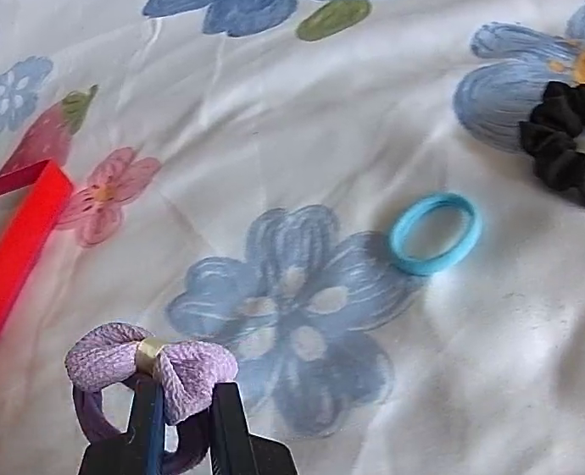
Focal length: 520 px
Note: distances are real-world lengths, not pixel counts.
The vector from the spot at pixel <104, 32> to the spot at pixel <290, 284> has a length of 37.5 centimetres.
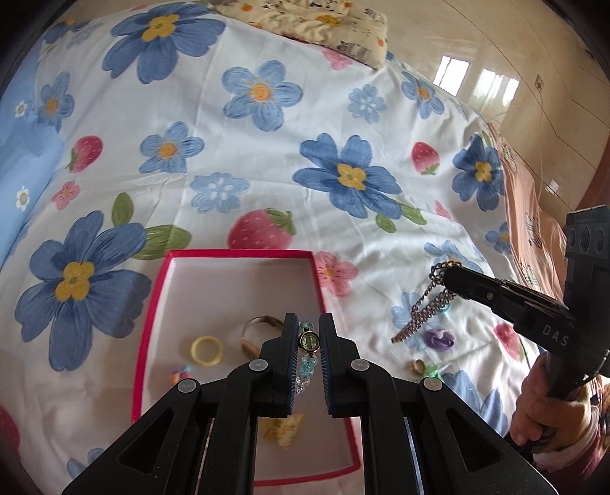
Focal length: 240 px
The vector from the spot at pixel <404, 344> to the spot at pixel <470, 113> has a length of 91.2 centimetres.
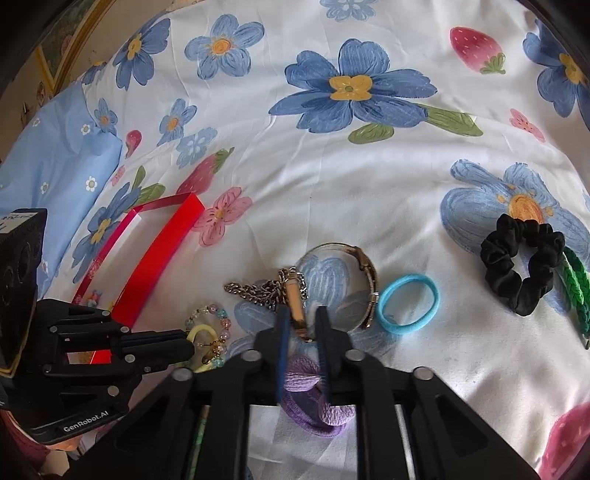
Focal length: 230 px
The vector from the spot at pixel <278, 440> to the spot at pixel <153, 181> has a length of 50.4 centimetres.
